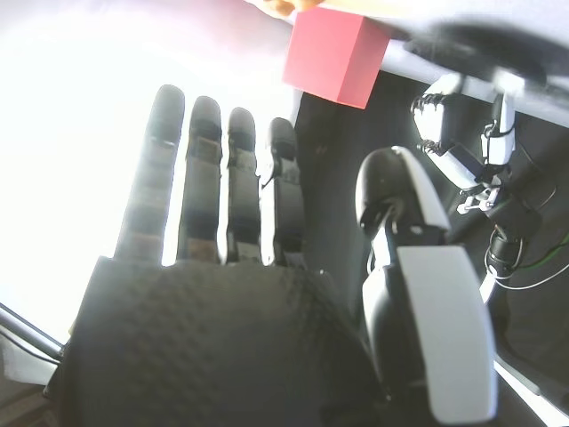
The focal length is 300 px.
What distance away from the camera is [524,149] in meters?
0.834

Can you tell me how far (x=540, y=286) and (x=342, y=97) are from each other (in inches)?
37.15

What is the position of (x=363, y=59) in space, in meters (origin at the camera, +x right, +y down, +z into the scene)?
(0.097, -0.245, 0.408)

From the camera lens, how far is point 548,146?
2.669ft

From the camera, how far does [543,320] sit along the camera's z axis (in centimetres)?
93.5

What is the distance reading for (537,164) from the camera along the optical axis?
0.838 meters

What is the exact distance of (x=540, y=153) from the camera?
827 mm

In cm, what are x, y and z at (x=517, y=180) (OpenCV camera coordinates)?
(67.1, -16.4, 86.9)

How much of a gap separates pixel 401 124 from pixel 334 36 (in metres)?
0.627

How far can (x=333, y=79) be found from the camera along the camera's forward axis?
1.316ft

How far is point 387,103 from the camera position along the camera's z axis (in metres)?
0.939

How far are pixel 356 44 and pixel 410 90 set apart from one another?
622mm

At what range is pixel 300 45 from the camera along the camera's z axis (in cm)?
41.9

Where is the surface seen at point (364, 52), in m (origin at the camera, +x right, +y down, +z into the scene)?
(0.099, -0.252, 0.406)

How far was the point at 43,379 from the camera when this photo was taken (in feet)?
1.536
